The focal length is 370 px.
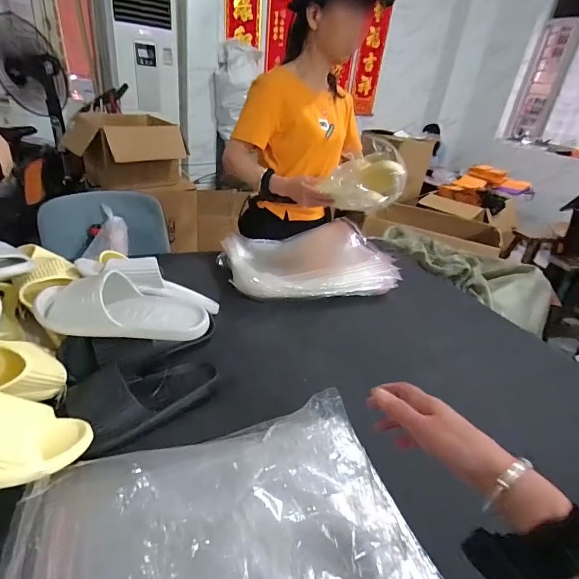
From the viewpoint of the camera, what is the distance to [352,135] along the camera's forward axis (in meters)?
1.243

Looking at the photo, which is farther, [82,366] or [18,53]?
[18,53]

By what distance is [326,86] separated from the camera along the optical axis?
3.642 feet

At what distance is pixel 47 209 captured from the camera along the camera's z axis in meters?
1.444

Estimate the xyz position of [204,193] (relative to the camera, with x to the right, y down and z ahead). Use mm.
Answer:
(-553, -629, 2435)

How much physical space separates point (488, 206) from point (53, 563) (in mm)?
2754

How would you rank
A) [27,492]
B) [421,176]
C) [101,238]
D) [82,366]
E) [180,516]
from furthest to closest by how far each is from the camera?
[421,176], [101,238], [82,366], [180,516], [27,492]

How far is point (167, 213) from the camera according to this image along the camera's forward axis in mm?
2340

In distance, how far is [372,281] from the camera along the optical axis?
0.935 m

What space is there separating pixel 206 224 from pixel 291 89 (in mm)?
1561

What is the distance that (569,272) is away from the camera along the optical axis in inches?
86.91

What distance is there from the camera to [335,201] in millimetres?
987

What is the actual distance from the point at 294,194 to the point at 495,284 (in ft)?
2.312

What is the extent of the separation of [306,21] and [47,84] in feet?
6.041

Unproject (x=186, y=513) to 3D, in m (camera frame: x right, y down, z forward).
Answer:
(-0.116, 0.253, 0.422)

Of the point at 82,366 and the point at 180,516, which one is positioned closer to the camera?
the point at 180,516

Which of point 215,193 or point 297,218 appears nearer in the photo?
point 297,218

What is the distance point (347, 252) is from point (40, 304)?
0.734 m

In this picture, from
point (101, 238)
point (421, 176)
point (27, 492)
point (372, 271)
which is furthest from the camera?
point (421, 176)

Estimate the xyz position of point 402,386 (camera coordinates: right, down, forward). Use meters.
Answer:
(0.133, 0.115, 0.439)

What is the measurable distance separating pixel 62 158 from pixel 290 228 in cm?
203.0

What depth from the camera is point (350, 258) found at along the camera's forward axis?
1004mm

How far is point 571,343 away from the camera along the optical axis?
2.176 m
